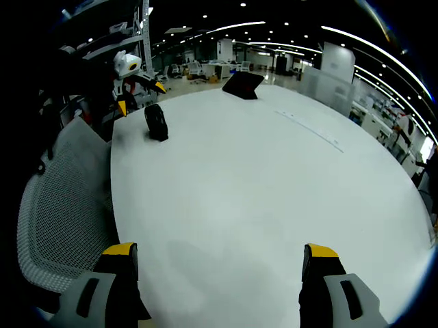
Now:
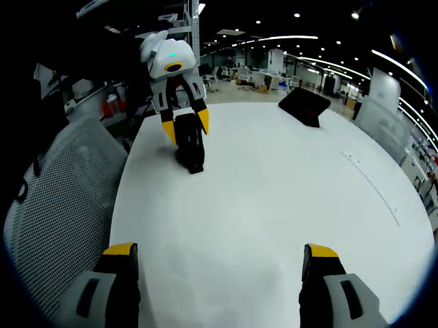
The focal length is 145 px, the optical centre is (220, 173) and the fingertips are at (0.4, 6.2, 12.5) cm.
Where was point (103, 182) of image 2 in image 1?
[96, 177]
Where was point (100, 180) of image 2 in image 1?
[94, 174]
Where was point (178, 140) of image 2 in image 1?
[149, 121]
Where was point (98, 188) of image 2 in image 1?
[93, 181]
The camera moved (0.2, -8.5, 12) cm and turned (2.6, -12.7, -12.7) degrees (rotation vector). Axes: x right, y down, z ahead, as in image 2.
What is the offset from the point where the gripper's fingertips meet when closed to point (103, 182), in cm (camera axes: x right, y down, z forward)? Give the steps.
Same point in image 1: (96, 177)
Lens distortion: too large to triangulate
Estimated depth ≈ 21.9 cm
Right of the camera ≈ -23.2 cm
Down from the camera ≈ 1.8 cm
From the fingertips = (right, down, depth) − fingertips = (-23.2, 1.8, 21.9) − (0.4, 6.2, 12.5) = (-23.6, -4.4, 9.4) cm
Between the fingers? no
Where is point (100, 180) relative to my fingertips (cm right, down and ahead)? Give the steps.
Same point in image 1: (94, 174)
Lens distortion: too large to triangulate
Estimated depth ≈ 21.4 cm
Right of the camera ≈ -23.5 cm
Down from the camera ≈ 1.2 cm
From the fingertips = (right, down, depth) − fingertips = (-23.5, 1.2, 21.4) − (0.4, 6.2, 12.5) = (-23.9, -5.0, 8.9) cm
Between the fingers? no
